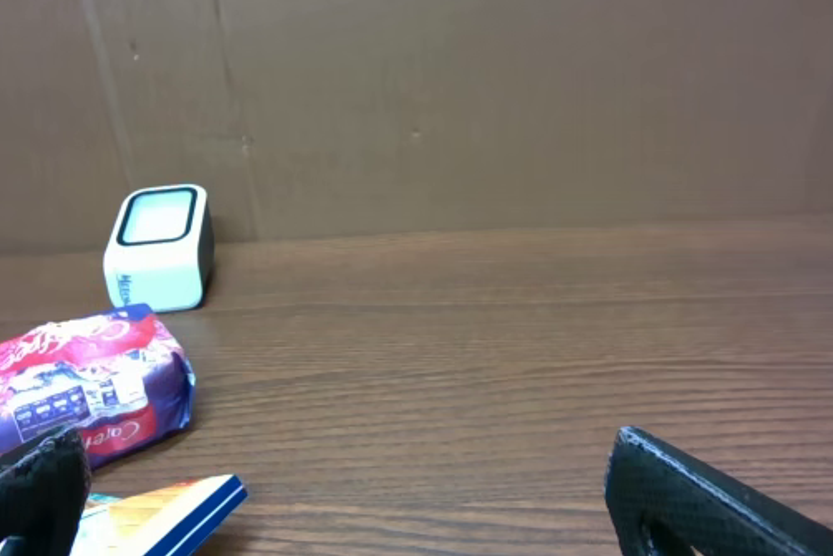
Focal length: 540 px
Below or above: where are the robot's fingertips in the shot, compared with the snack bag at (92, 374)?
Below
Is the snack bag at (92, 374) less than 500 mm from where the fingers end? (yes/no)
Yes
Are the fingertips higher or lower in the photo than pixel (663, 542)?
Higher
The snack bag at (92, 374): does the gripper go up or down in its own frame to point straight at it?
Down
